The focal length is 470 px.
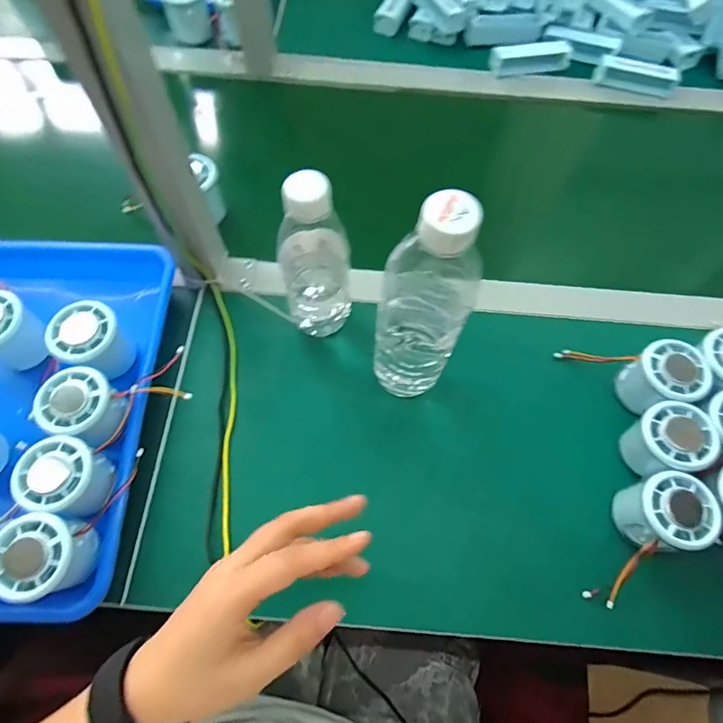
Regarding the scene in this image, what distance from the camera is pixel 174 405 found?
44.1cm

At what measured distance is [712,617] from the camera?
1.261 feet

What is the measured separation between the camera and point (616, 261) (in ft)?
3.27

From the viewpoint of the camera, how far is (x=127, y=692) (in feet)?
0.81

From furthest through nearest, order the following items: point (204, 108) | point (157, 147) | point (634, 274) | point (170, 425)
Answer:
point (204, 108) > point (634, 274) > point (170, 425) > point (157, 147)

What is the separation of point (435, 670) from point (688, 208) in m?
0.90

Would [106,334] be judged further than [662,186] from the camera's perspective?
No

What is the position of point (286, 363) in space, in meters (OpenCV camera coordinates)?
(-0.074, 0.002, 0.466)

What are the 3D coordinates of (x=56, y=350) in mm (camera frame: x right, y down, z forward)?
(-256, -10, 396)

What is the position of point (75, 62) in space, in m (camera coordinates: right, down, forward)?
(-0.167, -0.175, 0.276)

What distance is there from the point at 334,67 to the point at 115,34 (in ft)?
1.56

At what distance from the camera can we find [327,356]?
47.0 cm

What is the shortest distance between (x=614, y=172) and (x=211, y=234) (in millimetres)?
833

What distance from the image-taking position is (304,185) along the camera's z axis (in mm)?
327

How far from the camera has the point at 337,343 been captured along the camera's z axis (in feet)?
1.55

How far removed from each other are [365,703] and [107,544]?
334 mm

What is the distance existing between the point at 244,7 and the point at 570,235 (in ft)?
2.51

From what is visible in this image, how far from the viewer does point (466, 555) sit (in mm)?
419

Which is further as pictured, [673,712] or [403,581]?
[673,712]

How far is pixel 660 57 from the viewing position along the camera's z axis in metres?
0.65

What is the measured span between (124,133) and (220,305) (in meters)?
0.19

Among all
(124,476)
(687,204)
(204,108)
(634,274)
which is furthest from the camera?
(204,108)

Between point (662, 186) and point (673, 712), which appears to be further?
point (662, 186)
